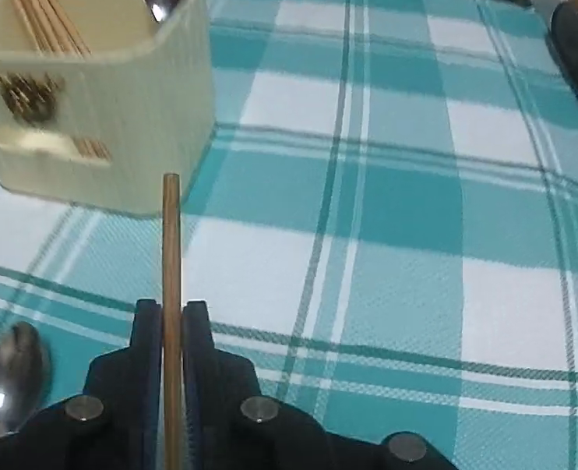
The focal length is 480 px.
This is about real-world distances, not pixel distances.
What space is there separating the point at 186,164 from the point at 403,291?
16.6 cm

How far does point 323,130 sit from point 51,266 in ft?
0.756

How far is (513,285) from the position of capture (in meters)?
0.293

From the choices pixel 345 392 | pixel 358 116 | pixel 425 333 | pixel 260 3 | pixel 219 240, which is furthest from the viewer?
pixel 260 3

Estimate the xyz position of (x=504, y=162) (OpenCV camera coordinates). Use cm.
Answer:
(18.1, -5.3, 36.4)

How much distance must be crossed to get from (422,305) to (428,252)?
0.040 m

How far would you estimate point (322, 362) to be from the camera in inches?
10.16

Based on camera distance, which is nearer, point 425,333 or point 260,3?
point 425,333

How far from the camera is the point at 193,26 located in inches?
10.72

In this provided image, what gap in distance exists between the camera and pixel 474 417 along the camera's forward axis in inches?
9.41

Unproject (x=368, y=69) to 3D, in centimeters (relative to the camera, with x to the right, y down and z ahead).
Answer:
(8.1, -15.4, 43.7)

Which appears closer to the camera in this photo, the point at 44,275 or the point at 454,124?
the point at 44,275

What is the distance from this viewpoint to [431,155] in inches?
14.34

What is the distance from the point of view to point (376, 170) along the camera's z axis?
1.155 feet

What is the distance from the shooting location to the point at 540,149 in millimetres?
378

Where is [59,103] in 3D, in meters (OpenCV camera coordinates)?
(-0.128, -0.074, 0.241)

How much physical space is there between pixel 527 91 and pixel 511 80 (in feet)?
0.071

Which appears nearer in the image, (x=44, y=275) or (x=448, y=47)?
(x=44, y=275)

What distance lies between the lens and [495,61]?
1.526 feet

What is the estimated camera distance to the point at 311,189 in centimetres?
33.7

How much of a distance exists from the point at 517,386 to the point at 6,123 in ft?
1.166

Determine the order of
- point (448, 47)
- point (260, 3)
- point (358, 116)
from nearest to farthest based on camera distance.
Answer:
point (358, 116) → point (448, 47) → point (260, 3)

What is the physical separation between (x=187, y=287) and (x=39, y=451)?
22.5 centimetres
